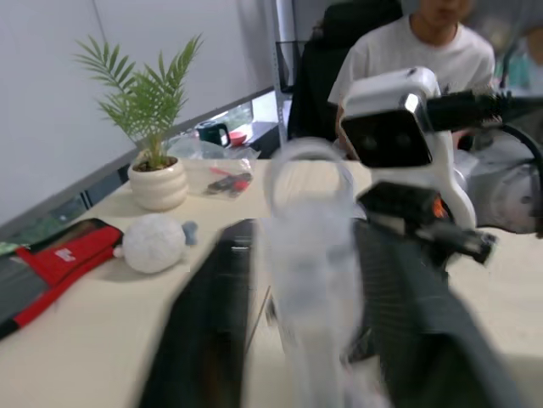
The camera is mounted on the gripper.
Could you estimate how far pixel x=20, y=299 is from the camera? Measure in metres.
Somewhere near 0.38 m.

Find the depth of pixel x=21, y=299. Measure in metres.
That's 0.38 m.

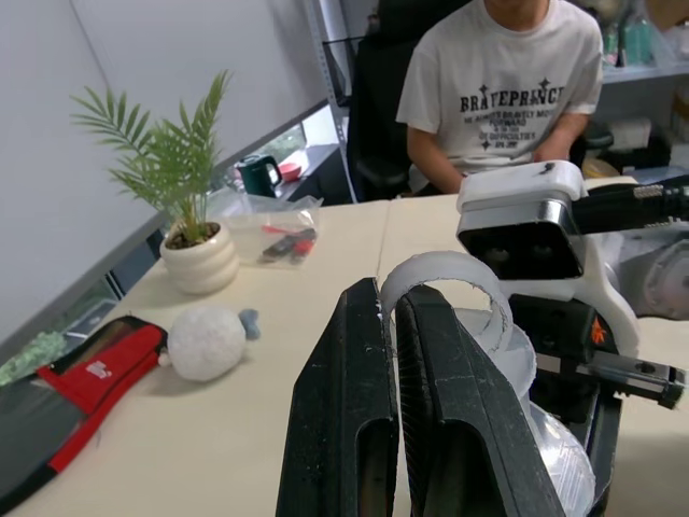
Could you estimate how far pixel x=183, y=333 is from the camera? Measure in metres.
Somewhere near 0.42 m.

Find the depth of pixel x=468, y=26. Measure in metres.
That's 0.94 m.

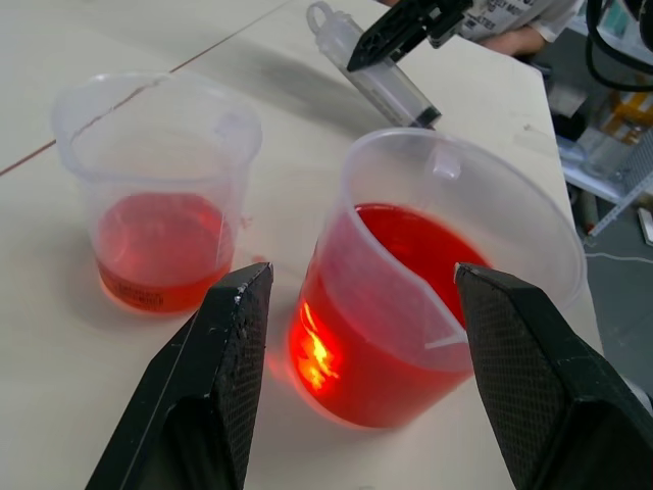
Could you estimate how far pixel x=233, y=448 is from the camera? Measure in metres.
Somewhere near 0.07 m.

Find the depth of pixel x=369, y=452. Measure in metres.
That's 0.18 m.

